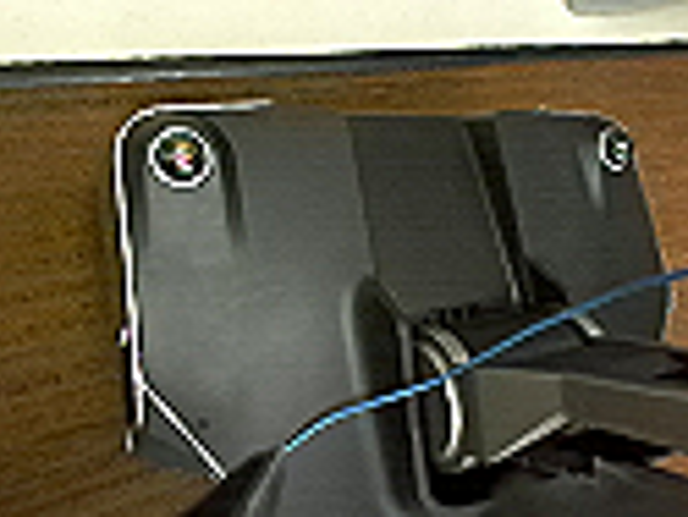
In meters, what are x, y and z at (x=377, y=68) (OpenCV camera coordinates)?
(0.056, -0.321, 0.842)

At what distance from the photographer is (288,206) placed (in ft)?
1.562

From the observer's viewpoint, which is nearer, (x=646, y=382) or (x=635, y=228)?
(x=646, y=382)

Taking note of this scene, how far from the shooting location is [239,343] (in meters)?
0.435

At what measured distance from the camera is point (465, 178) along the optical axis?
598 mm

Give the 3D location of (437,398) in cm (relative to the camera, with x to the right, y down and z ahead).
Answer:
(7.7, 11.6, 41.1)

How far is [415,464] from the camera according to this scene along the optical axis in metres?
0.431

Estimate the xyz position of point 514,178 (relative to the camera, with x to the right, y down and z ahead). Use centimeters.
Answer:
(19.9, -9.3, 57.7)

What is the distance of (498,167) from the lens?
1.917 ft

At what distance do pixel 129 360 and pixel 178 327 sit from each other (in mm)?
46

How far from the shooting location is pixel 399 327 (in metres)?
0.442

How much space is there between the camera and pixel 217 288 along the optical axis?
17.30 inches

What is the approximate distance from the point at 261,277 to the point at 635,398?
0.994 feet

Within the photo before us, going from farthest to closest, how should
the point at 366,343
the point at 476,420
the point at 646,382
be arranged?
1. the point at 366,343
2. the point at 476,420
3. the point at 646,382

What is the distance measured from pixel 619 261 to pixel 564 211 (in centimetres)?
10.0

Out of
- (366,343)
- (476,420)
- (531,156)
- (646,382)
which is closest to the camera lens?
(646,382)

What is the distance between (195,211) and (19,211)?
32.7 centimetres

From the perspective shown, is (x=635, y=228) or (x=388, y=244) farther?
(x=635, y=228)

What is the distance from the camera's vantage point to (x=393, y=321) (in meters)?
0.453

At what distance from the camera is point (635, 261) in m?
0.626

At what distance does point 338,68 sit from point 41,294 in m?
0.543

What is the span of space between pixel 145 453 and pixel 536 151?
20.69 inches

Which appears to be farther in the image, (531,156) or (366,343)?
(531,156)
